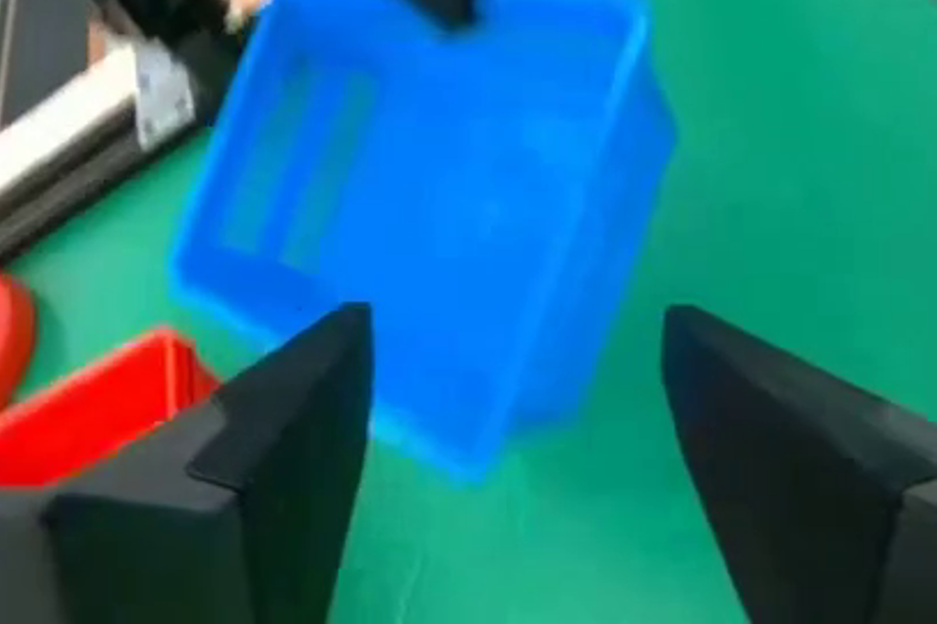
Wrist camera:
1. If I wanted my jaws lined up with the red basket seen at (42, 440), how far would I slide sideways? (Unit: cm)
Roughly 22.1 cm left.
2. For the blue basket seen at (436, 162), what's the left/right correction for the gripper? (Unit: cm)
Roughly 1.7 cm left.
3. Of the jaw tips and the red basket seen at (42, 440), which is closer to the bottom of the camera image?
The red basket seen at (42, 440) is closer to the bottom edge than the jaw tips.
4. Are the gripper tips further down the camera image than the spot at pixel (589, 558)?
Nope.
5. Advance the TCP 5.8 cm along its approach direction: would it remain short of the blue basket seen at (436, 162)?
Yep
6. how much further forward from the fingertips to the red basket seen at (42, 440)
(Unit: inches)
8.6 in.
